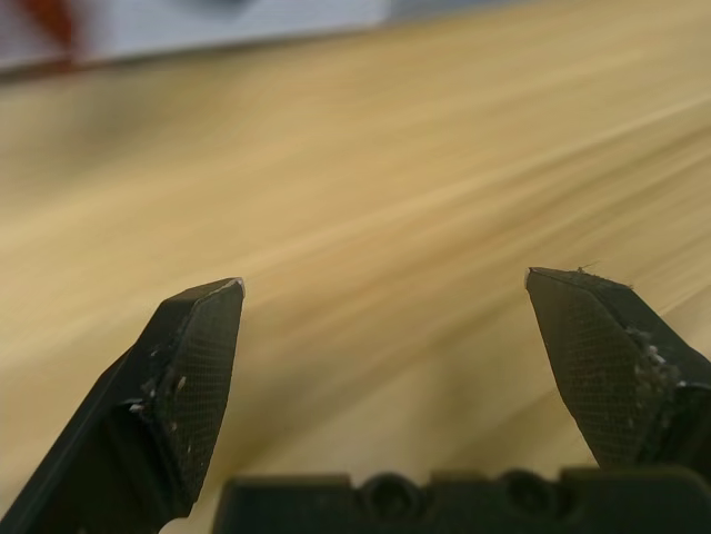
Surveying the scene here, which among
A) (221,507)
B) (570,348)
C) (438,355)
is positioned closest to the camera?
(221,507)

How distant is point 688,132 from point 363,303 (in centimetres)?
20.7

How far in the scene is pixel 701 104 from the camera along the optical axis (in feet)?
0.79

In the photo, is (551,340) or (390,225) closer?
(551,340)

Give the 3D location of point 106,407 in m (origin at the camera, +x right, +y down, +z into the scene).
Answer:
(-0.035, 0.021, 0.060)

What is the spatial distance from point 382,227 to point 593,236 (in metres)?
0.09

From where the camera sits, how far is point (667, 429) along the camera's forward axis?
63 millimetres

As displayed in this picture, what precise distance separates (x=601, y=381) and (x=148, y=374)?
7.6 centimetres

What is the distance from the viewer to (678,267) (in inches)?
7.05

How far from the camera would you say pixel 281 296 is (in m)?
0.14

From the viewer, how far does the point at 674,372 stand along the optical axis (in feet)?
0.20

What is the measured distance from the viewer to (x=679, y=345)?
6.5cm

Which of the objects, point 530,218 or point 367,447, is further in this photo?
point 530,218

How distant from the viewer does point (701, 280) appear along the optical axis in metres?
0.18

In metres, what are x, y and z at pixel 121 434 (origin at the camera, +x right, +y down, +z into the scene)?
(-0.033, 0.025, 0.061)

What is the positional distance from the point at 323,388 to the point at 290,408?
1.1 centimetres

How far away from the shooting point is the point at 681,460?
0.205ft

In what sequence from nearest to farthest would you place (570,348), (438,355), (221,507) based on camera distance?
(221,507) → (570,348) → (438,355)

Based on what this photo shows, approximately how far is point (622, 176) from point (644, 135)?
0.04 meters

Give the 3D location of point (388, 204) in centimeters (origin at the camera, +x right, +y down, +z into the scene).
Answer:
(1.3, -2.1, 16.3)

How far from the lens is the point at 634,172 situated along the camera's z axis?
0.657ft

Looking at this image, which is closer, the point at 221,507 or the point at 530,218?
the point at 221,507
